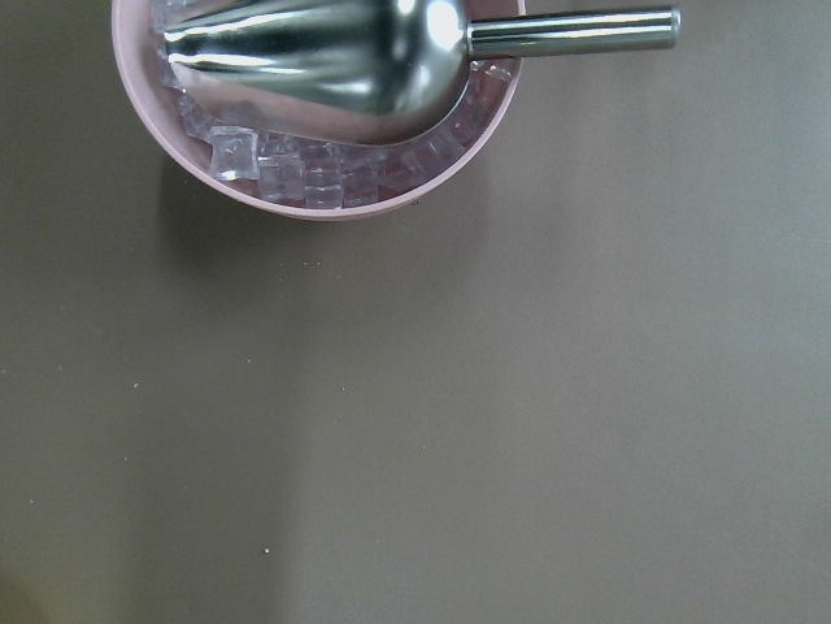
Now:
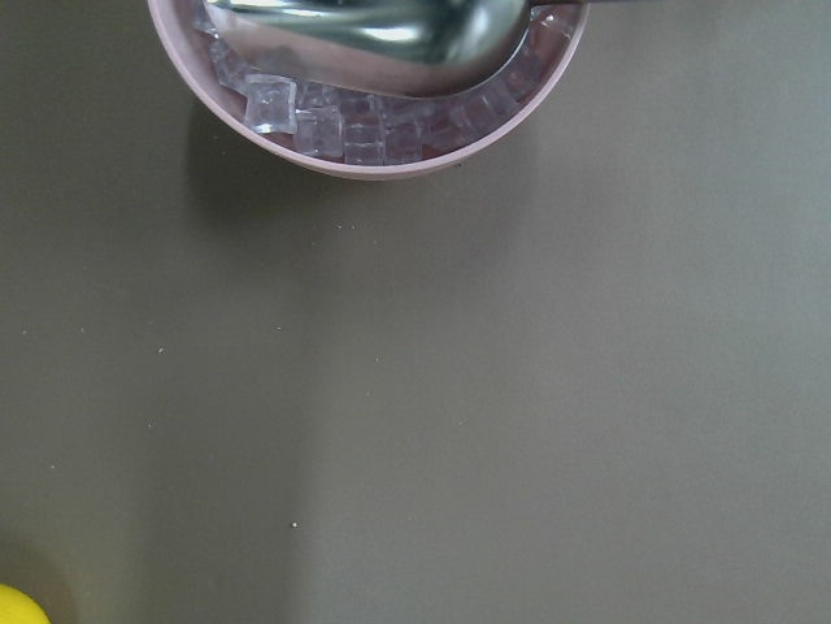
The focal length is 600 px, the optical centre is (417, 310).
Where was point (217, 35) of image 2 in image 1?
[185, 90]
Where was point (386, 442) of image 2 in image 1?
[354, 467]
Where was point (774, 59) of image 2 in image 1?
[706, 97]
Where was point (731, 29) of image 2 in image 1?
[665, 71]
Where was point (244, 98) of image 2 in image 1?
[210, 147]
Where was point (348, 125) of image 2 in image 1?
[309, 170]
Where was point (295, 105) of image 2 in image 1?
[258, 153]
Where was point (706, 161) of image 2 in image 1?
[647, 193]
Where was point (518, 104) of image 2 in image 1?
[464, 147]
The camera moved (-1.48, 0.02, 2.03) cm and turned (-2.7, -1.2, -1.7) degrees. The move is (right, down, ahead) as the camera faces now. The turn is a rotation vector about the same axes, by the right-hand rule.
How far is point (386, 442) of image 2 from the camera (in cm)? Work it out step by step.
Same point in image 1: (354, 467)
Lens distortion: small
Corrected for the turn = (354, 467) rotated by (2.7, 1.2, 1.7) degrees = (363, 435)
Disparity in x = 363 - 386 = -23 px
Pixels from centre = 363 - 417 = -54 px
Depth = (focal length * move right - pixels from centre * move ahead) / disparity = (600 * (-1.48) - (-54) * 2.03) / (-23) = (-888 - (-109.62)) / (-23) = -778.38 / (-23) = 33.8 cm
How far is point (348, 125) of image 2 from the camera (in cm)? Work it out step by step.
Same point in image 1: (309, 170)
Lens distortion: small
Corrected for the turn = (309, 170) rotated by (2.7, 1.2, 1.7) degrees = (325, 137)
Disparity in x = 325 - 348 = -23 px
Pixels from centre = 325 - 417 = -92 px
Depth = (focal length * move right - pixels from centre * move ahead) / disparity = (600 * (-1.48) - (-92) * 2.03) / (-23) = (-888 - (-186.76)) / (-23) = -701.24 / (-23) = 30.5 cm
